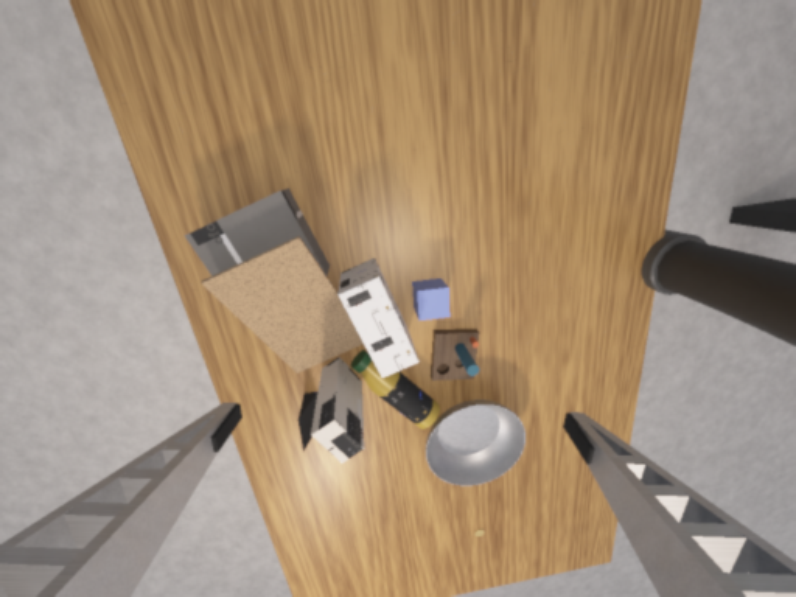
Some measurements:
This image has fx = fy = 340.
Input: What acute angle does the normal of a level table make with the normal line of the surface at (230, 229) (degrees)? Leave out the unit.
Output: 0
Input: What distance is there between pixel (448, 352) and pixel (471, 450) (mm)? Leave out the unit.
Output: 201
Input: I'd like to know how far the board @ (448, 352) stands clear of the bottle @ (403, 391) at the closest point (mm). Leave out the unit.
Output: 20
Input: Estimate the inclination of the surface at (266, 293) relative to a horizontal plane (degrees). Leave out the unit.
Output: 23
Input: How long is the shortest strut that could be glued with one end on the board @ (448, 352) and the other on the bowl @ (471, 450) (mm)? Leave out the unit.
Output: 32
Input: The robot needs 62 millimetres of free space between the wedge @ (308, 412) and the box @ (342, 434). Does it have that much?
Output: no
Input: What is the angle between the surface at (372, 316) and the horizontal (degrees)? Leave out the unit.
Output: 0
